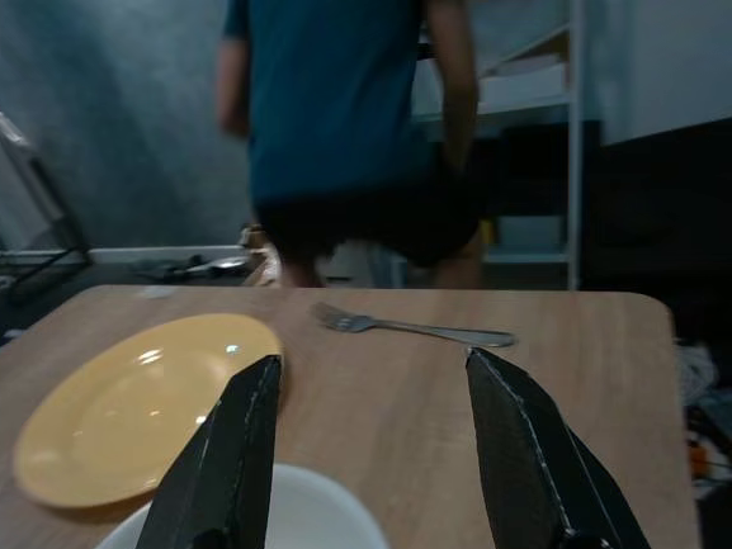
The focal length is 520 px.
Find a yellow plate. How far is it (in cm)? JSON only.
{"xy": [131, 406], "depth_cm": 43.9}
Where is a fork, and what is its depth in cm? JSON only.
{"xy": [414, 329], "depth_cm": 43.8}
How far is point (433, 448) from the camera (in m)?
0.331
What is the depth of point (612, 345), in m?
0.366
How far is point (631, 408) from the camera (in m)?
0.317
